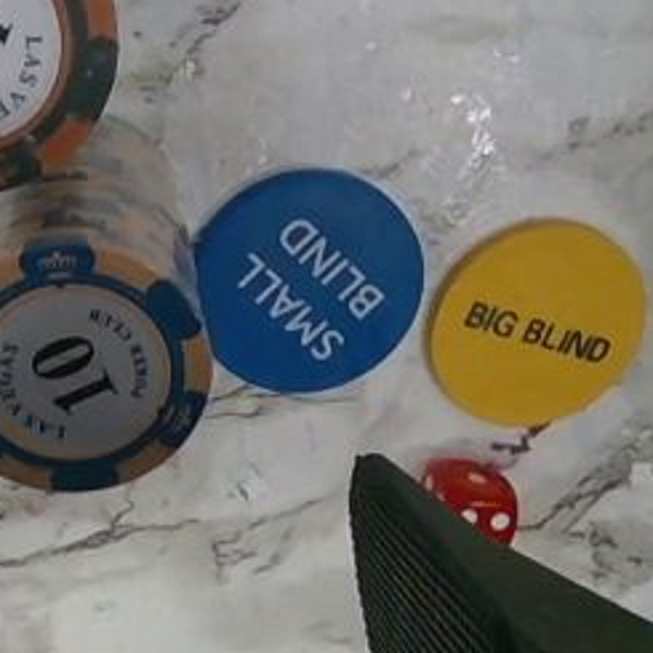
I want to know how far the red die at pixel x=473, y=489 is from the blue disc at pixel x=313, y=257. [millimetres] Format: JSON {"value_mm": 65}
100 millimeters of clearance, enough for the yellow disc at pixel x=537, y=323? Format: JSON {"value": true}
